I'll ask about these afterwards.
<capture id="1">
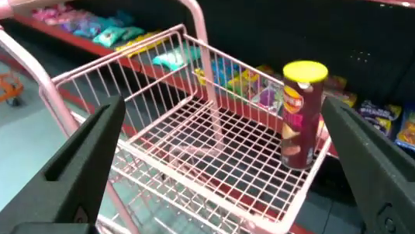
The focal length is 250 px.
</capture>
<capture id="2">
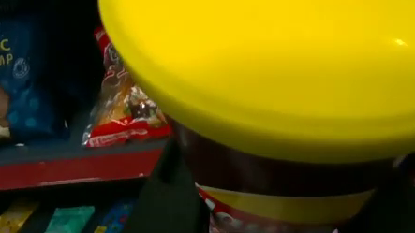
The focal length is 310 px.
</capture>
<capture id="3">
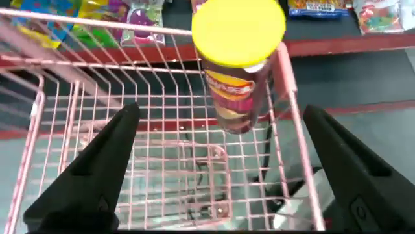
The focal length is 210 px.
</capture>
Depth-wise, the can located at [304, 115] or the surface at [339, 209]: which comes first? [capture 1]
the can located at [304, 115]
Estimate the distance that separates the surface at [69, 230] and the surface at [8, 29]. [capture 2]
approximately 59.2 centimetres
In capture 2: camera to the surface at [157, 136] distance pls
approximately 49.3 centimetres
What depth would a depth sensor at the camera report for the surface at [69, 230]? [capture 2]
approximately 93.5 centimetres
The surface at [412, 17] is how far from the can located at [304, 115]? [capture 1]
approximately 57.3 centimetres
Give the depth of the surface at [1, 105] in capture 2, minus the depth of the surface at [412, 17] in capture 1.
-12.0 centimetres
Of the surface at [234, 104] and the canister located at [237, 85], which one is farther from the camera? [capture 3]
the surface at [234, 104]
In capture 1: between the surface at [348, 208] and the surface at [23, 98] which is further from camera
the surface at [23, 98]
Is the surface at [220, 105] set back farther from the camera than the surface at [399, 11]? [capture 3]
no
